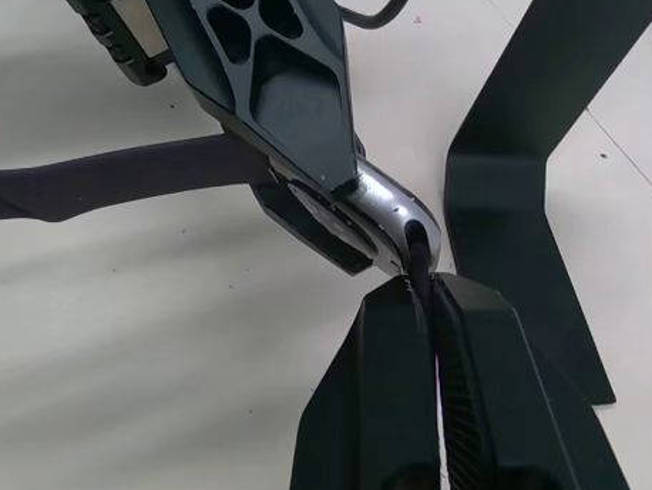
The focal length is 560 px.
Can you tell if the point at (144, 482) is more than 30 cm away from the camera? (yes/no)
No
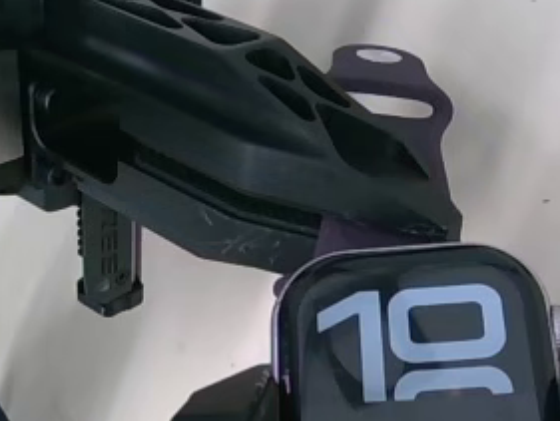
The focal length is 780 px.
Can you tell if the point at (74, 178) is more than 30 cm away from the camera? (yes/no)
No
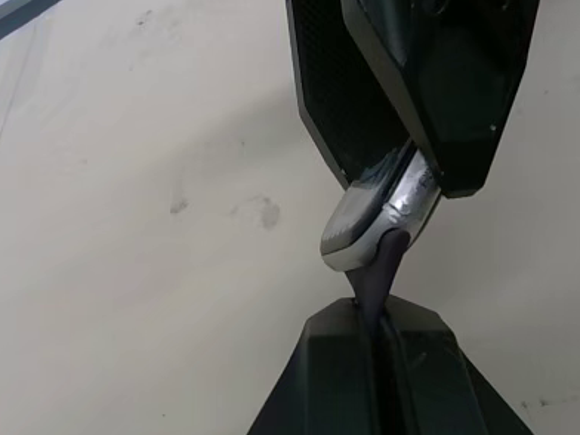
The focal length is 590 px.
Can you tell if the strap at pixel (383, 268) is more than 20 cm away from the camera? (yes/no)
No
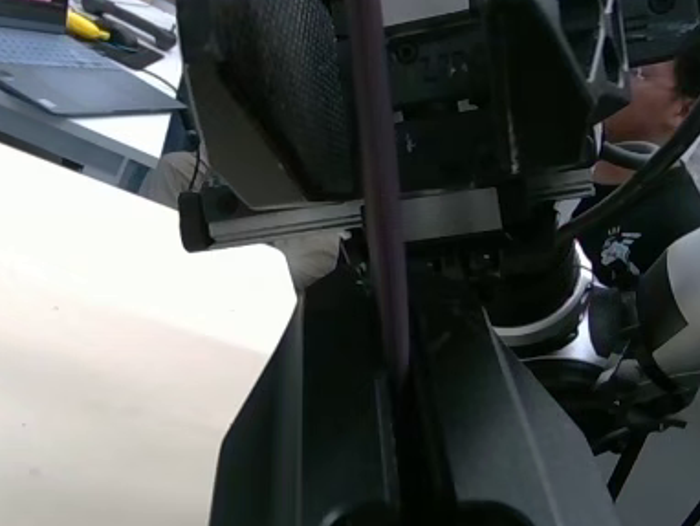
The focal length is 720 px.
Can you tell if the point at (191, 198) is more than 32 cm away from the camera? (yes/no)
No
